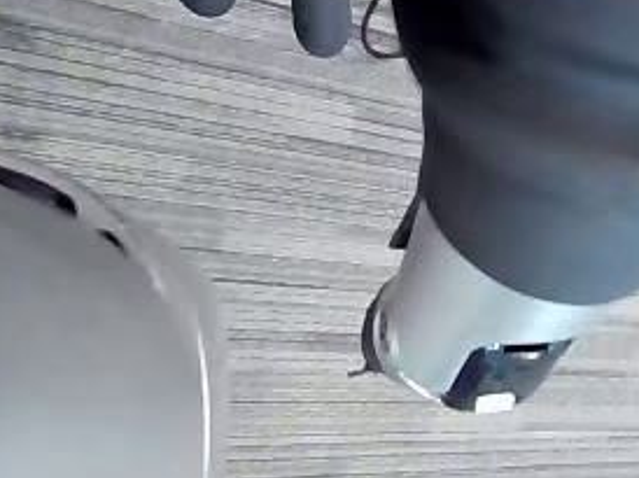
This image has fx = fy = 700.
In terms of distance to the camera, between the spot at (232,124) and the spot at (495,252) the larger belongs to the spot at (232,124).
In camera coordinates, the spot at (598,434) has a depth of 0.79 meters.
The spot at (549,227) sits 0.07 meters from the camera.
